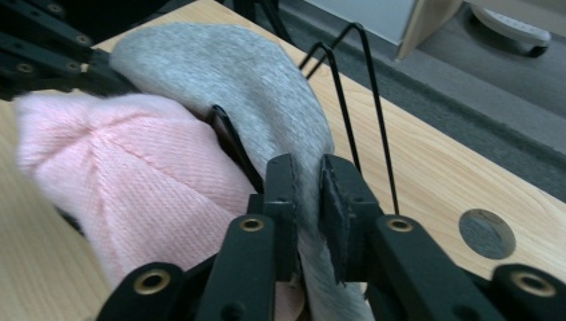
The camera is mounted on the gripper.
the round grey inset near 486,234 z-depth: 27.1 centimetres
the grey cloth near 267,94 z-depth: 10.5 centimetres
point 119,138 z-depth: 7.8 centimetres
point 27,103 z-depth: 8.5 centimetres
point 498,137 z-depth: 108.4 centimetres
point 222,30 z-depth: 13.3 centimetres
